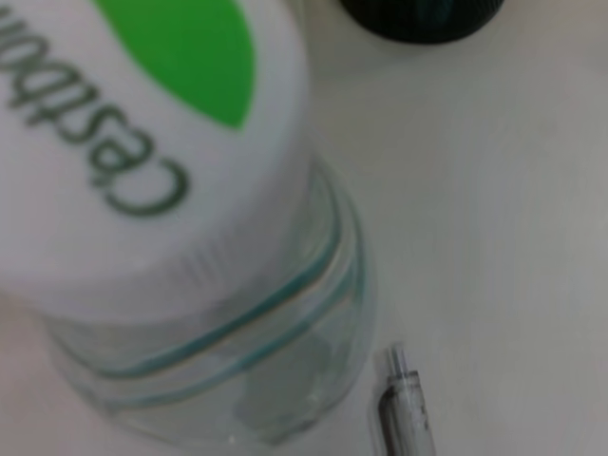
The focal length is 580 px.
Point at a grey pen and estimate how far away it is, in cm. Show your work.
Pixel: (404, 416)
Edges: (379, 407), (424, 398)
Apparent size = √((424 − 379)² + (407 − 398)²) = 46 px
Real size ≈ 1.6 cm
Distance = focal length × real size / apparent size = 580 × 1.6 / 46 = 20.2 cm
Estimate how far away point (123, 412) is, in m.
0.205
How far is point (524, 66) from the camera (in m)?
0.251
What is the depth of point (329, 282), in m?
0.216
